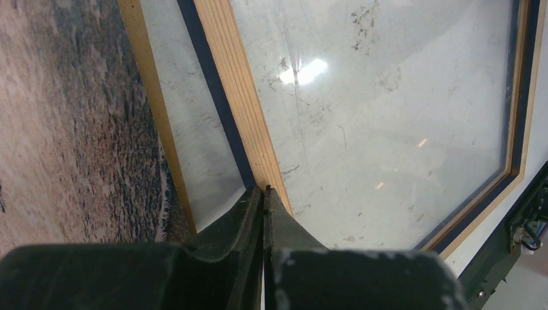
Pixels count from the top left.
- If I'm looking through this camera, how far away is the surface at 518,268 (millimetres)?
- I'd estimate 503 mm.
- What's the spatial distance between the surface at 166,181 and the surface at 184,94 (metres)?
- Just about 0.041 m.
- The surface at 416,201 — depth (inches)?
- Roughly 10.6 in from the viewpoint.
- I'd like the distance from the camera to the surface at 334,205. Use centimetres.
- The camera is 21.1 cm from the surface at 334,205.
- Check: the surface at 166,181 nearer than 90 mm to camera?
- no
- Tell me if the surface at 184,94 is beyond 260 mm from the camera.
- no
